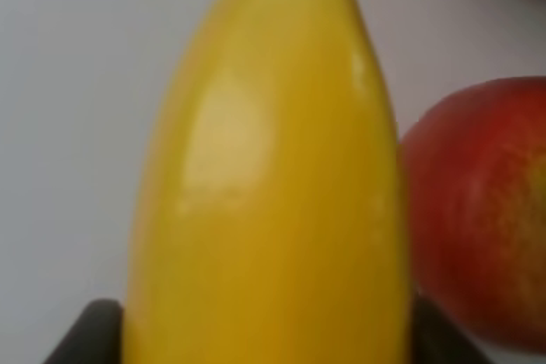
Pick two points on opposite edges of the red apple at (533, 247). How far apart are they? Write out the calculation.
Real size ≈ 7.2 cm
Edges: (533, 77), (533, 350)
Size in the image = 350 - 77 = 273 px
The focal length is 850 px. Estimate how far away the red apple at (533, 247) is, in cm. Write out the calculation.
Distance from the camera = focal length × real size / size in the image = 850 × 7.2 / 273 = 22.4 cm
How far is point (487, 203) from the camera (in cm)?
21.6
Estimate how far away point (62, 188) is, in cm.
25.2
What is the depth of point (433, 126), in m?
0.24
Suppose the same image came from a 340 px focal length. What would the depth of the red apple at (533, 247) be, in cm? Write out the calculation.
Distance from the camera = focal length × real size / size in the image = 340 × 7.2 / 273 = 9.0 cm
